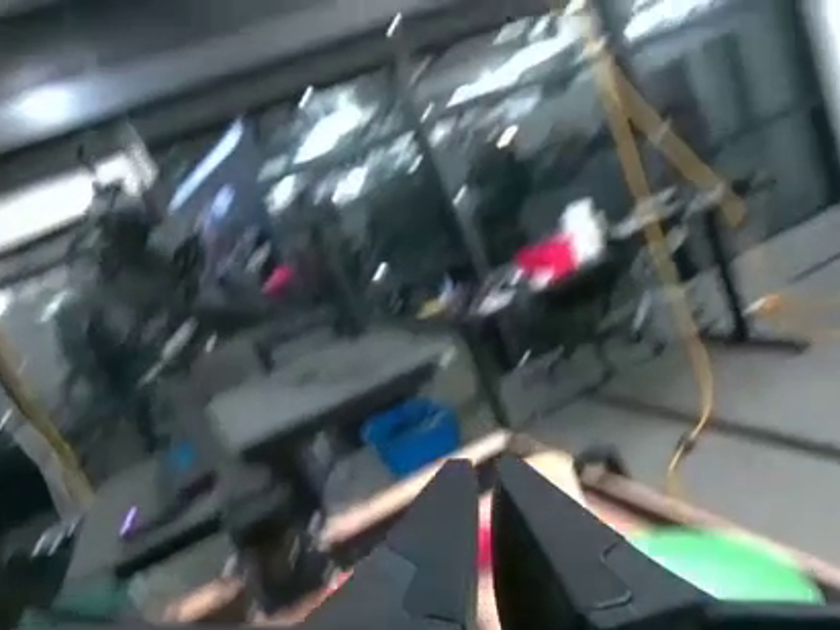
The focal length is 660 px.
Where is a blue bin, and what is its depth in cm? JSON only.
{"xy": [413, 436], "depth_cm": 342.2}
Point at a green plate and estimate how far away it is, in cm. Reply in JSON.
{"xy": [740, 571], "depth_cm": 53.4}
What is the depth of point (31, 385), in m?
3.338
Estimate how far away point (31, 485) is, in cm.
336.8
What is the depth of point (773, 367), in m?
3.023
